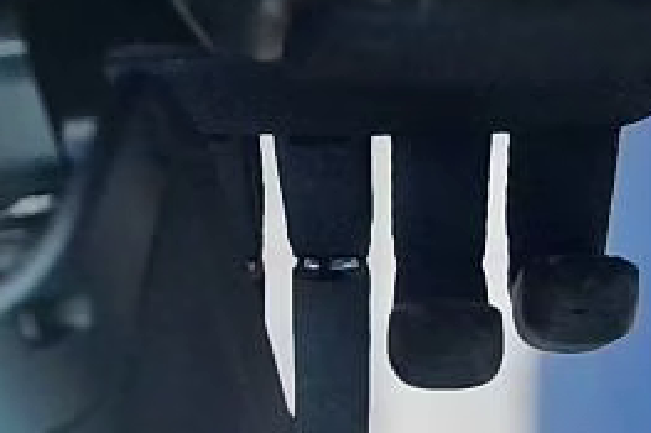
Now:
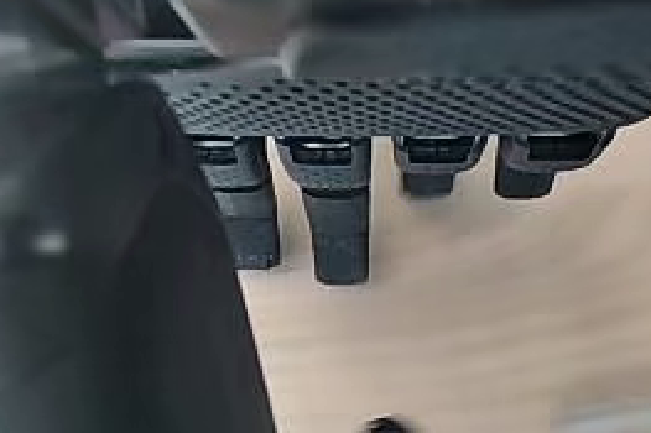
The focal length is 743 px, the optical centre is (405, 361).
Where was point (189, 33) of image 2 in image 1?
on the gripper
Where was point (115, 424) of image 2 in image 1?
on the gripper
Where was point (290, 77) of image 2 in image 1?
on the gripper
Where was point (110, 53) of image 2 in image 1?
on the gripper
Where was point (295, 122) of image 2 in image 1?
on the gripper
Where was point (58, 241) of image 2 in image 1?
on the gripper
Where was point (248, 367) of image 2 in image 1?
on the gripper
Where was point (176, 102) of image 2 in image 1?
on the gripper
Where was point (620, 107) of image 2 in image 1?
on the gripper
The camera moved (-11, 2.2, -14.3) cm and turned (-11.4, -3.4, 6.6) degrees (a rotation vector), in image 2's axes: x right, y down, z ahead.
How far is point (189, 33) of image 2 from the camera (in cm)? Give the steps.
In image 1: it moves with the camera, so can't triangulate
Depth ≈ 5.7 cm
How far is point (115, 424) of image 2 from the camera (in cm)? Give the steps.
In image 1: it moves with the camera, so can't triangulate
Depth ≈ 5.4 cm
